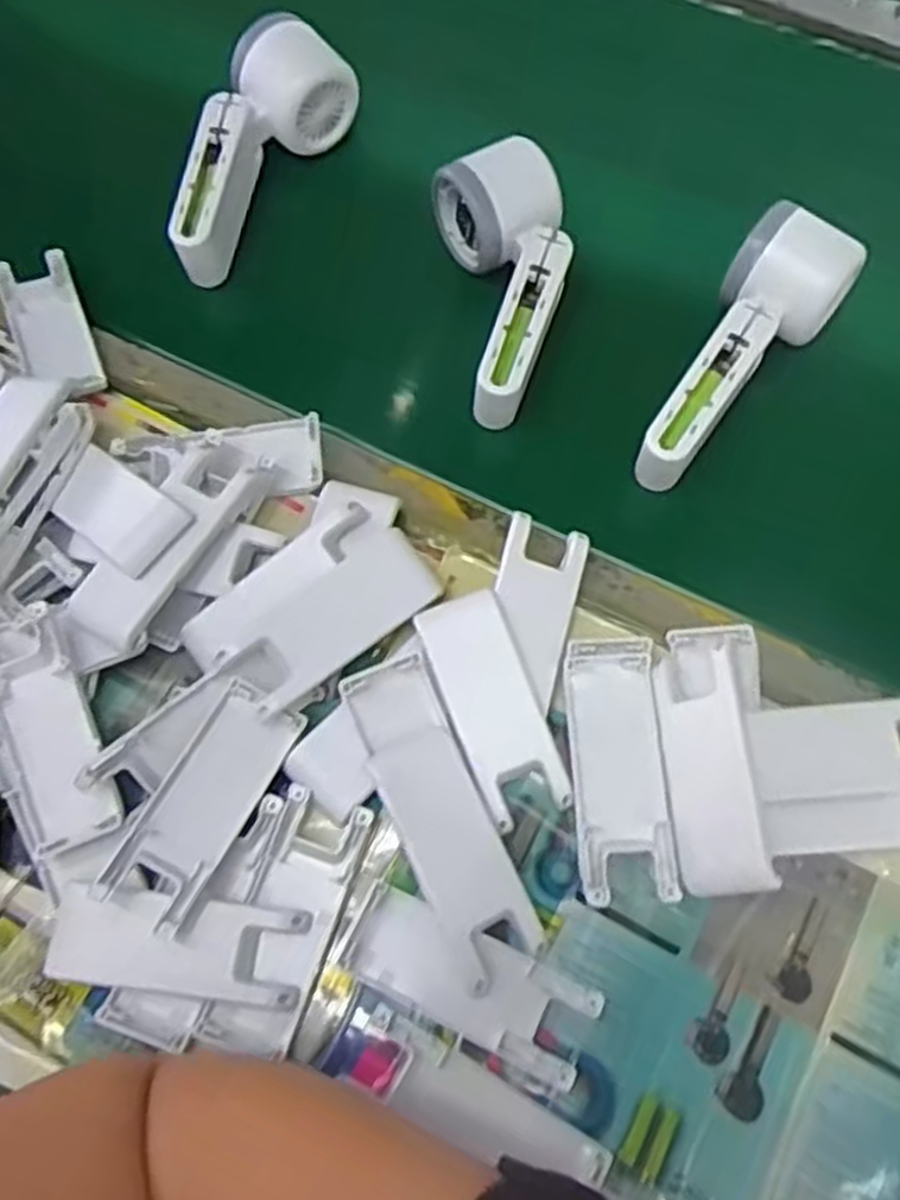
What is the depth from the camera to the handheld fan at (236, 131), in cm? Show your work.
Edges: (331, 45), (169, 242)
True size across the line of sight ≈ 14.7 cm
Size in the image = √((331 − 169)² + (242 − 45)²) = 255 px
Focal length ≈ 920 px
Depth = focal length × true size ÷ size in the image = 920 × 14.7 ÷ 255 = 53.0 cm
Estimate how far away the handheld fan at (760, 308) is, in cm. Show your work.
Edges: (827, 221), (648, 491)
True size across the line of sight ≈ 16.6 cm
Size in the image = √((827 − 648)² + (491 − 221)²) = 324 px
Depth = focal length × true size ÷ size in the image = 920 × 16.6 ÷ 324 = 47.1 cm
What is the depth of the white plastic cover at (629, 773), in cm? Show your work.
Edges: (577, 640), (609, 904)
True size across the line of sight ≈ 11.8 cm
Size in the image = √((609 − 577)² + (904 − 640)²) = 266 px
Depth = focal length × true size ÷ size in the image = 920 × 11.8 ÷ 266 = 40.8 cm
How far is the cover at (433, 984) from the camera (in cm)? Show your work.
Edges: (338, 945), (575, 1068)
True size across the line of sight ≈ 11.0 cm
Size in the image = √((575 − 338)² + (1068 − 945)²) = 267 px
Depth = focal length × true size ÷ size in the image = 920 × 11.0 ÷ 267 = 37.9 cm
